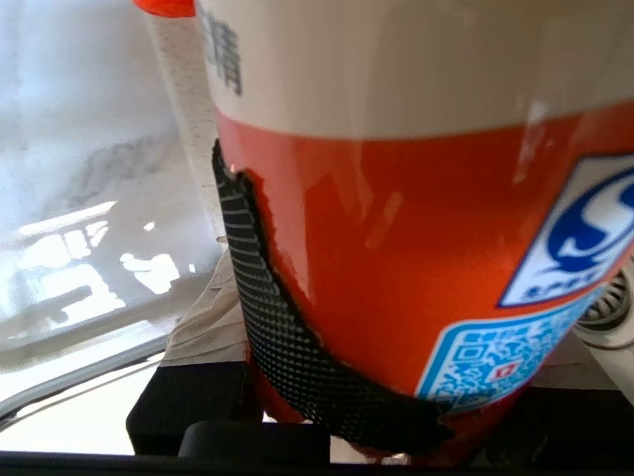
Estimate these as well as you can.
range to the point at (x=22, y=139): 37.3 cm.
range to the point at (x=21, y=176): 38.1 cm.
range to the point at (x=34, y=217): 39.3 cm.
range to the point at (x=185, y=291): 45.6 cm.
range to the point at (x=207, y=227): 44.7 cm.
